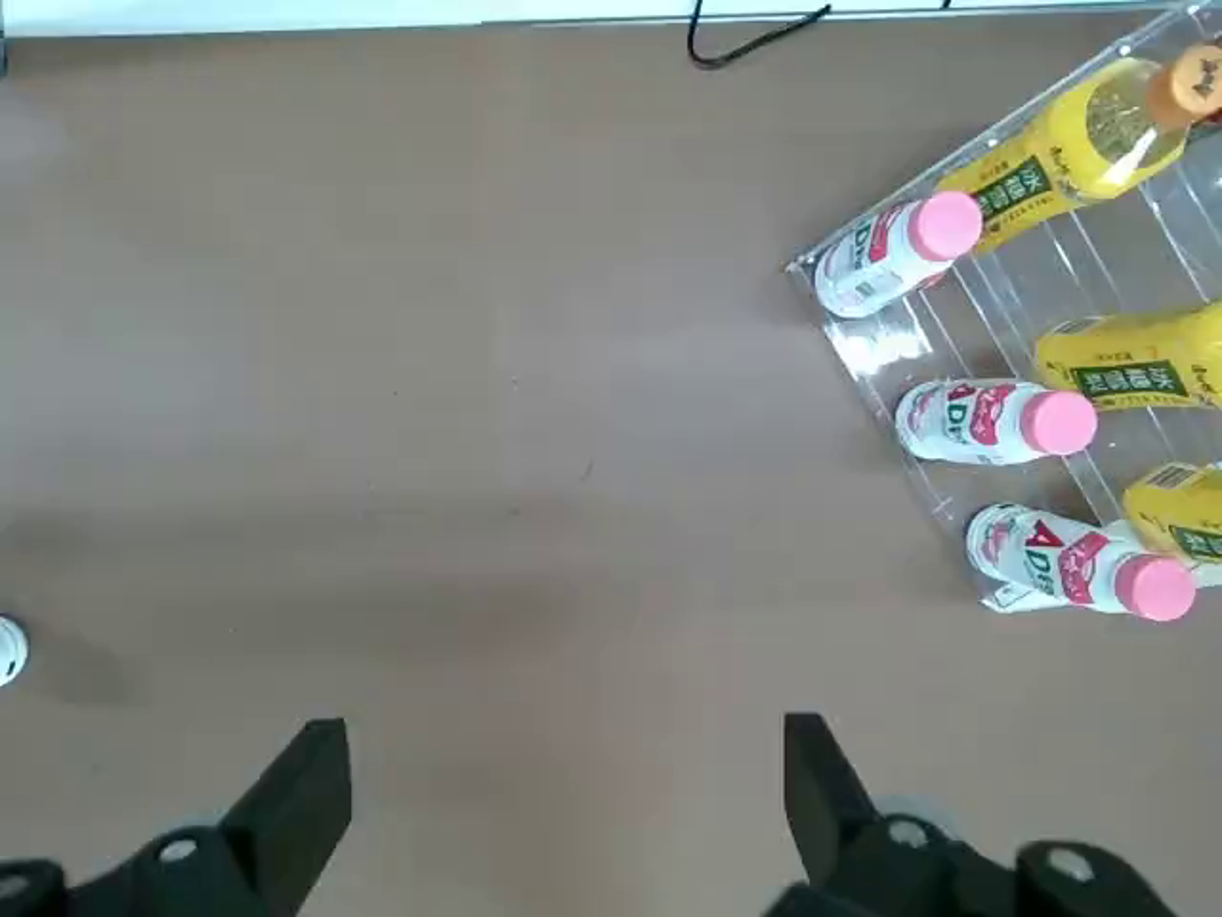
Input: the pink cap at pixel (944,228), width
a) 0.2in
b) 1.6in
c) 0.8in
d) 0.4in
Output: b
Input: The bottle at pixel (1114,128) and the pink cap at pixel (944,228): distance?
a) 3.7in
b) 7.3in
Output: a
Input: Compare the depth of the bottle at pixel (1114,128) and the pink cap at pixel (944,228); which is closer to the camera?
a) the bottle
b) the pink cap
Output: a
